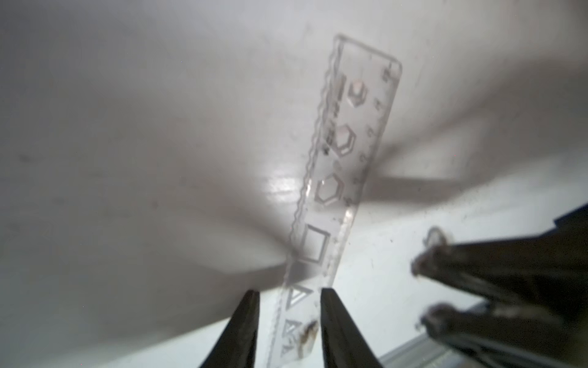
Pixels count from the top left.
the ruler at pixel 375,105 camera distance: 8.2 cm.
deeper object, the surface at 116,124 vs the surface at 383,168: The surface at 383,168.
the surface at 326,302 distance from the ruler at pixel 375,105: 7.7 cm.
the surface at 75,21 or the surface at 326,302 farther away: The surface at 326,302.
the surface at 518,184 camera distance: 17.2 cm.
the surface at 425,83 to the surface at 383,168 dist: 3.7 cm.
